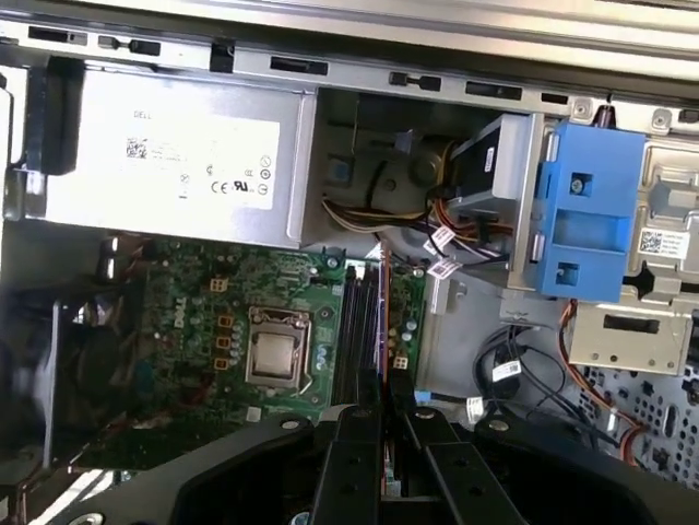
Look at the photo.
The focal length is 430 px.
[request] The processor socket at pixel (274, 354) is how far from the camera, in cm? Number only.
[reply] 36.1
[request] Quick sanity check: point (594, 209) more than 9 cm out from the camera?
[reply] Yep
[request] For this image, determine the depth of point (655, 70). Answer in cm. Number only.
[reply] 19.7
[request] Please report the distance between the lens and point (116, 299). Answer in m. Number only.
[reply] 0.279
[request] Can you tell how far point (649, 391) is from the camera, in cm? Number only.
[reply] 29.7
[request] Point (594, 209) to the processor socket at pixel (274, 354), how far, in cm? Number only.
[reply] 25.9
